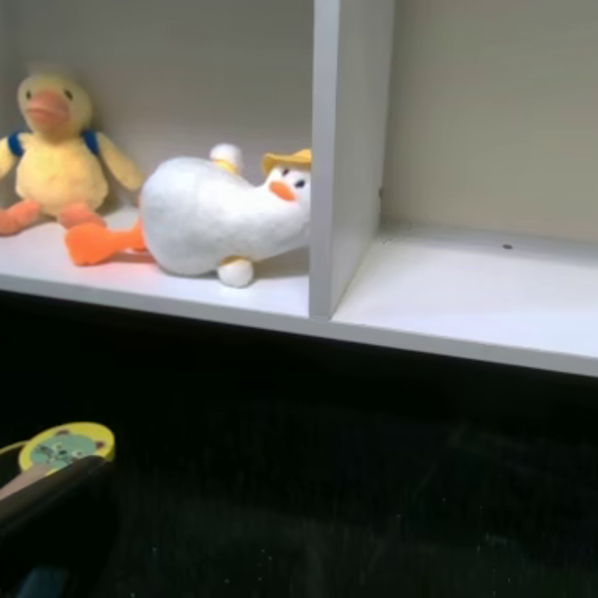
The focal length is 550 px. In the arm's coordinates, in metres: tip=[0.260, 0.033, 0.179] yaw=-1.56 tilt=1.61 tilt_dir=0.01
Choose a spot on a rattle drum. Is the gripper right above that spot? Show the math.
Rattle drum: pixel (40, 457)
Spot straight below the gripper: below the picture
Gap right in the picture: about -0.196 m
Gap up in the picture: about 0.167 m
Picture right, in the arm's axes = (cos(yaw), sin(yaw)) = (cos(-1.56), sin(-1.56)) = (0.011, -1.000)
Picture up, in the arm's axes = (-sin(yaw), cos(yaw)) = (1.000, 0.011)
Move = gap right * picture right + gap up * picture up = -0.196 * (0.011, -1.000) + 0.167 * (1.000, 0.011) = (0.165, 0.198) m
New position = tip + move = (0.260, 0.033) + (0.165, 0.198) = (0.425, 0.231) m
Distance to move = sqrt(0.165^2 + 0.198^2) = 0.258 m
Lined up (within 0.02 m)? 0.258 >= 0.02, so no
